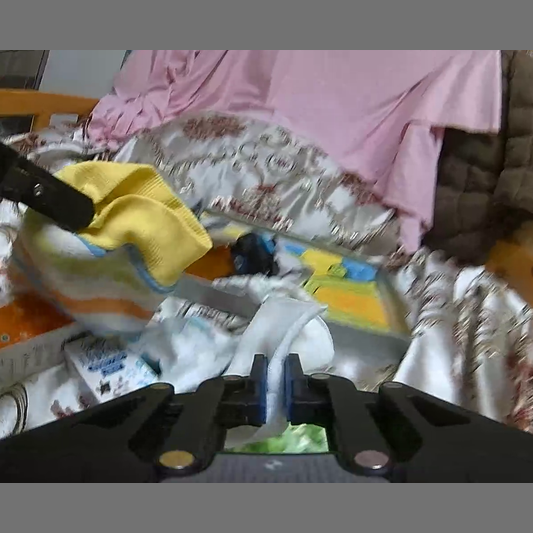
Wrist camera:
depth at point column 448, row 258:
69.9 centimeters
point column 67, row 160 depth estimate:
49.5 centimeters
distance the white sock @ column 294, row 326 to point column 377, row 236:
55.8 centimeters
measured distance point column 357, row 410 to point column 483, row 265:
74.7 centimeters
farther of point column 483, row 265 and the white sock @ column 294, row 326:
point column 483, row 265
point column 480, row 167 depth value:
67.0 centimeters
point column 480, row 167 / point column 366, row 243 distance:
38.4 centimeters
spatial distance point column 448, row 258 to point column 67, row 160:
82.3 centimeters
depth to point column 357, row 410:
7.4 centimeters
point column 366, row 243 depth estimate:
64.6 centimeters
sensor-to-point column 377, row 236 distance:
65.6 centimeters
